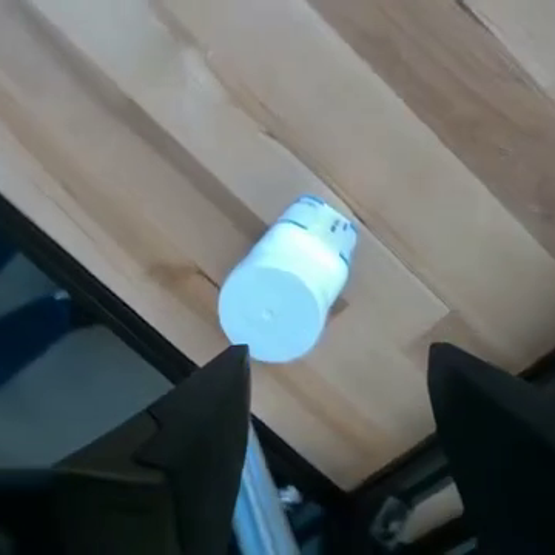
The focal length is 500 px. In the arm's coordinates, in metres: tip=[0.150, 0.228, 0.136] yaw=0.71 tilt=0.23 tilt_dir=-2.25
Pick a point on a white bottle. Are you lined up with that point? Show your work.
White bottle: pixel (284, 284)
Spot straight below the gripper: (392, 200)
Error right in the image ≈ -0.030 m
Error up in the image ≈ -0.011 m
Image right, in the arm's axes = (cos(yaw), sin(yaw)) = (cos(0.71), sin(0.71)) = (0.758, 0.652)
Image up, in the arm's axes = (-sin(yaw), cos(yaw)) = (-0.652, 0.758)
Move = error right × image right + error up × image up = -0.030 × (0.758, 0.652) + (-0.011) × (-0.652, 0.758) = (-0.016, -0.028) m
Goal = tip + move = (0.150, 0.228) + (-0.016, -0.028) = (0.134, 0.200) m
Length of the move = √((-0.016)² + (-0.028)²) = 0.032 m
Lined up (within 0.02 m)? 0.032 ≥ 0.02, so no
